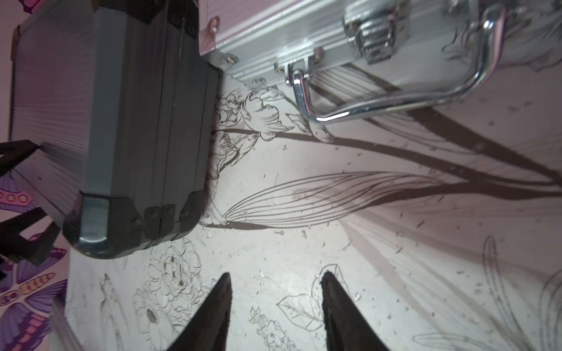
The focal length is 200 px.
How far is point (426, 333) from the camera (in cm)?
11.7
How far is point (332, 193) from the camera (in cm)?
14.7
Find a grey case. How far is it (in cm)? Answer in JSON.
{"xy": [114, 82], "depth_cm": 12.8}
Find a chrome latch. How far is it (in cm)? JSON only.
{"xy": [375, 28], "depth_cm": 10.2}
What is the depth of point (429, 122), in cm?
11.9
